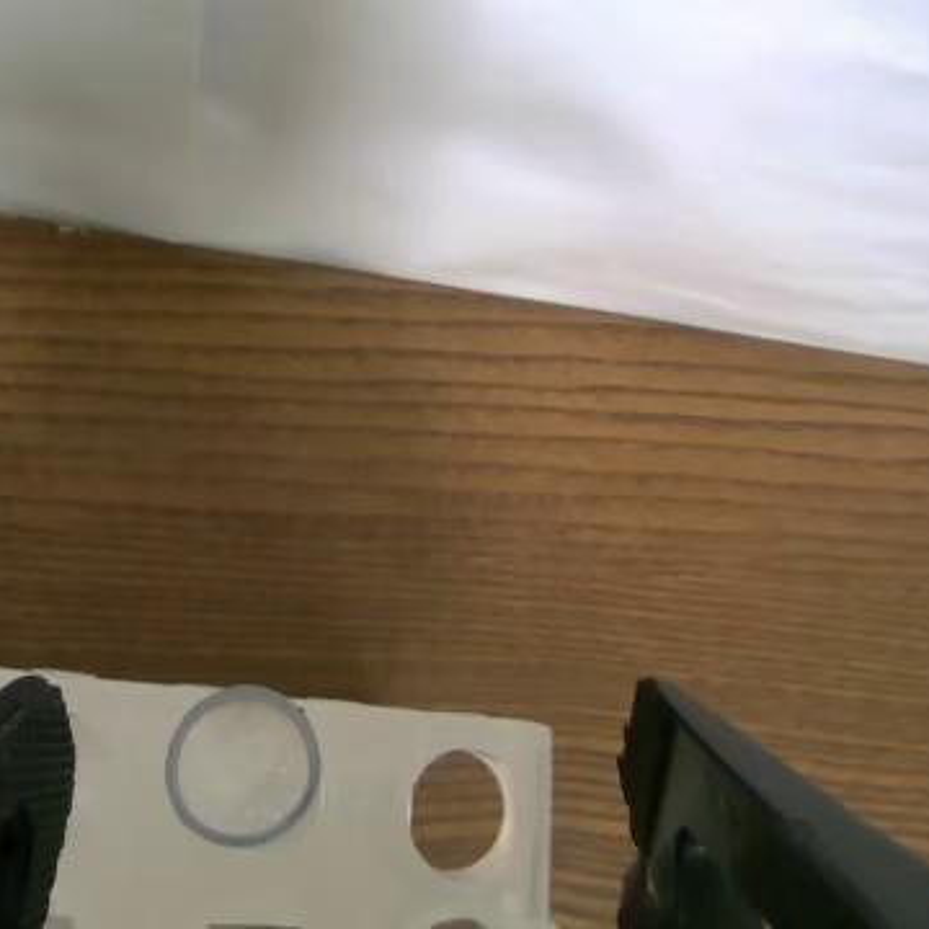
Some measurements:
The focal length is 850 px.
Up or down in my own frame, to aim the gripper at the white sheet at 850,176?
Up.
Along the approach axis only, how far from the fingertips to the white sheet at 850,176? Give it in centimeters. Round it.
About 16 cm.
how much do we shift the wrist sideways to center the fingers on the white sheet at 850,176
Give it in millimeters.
129 mm to the right.
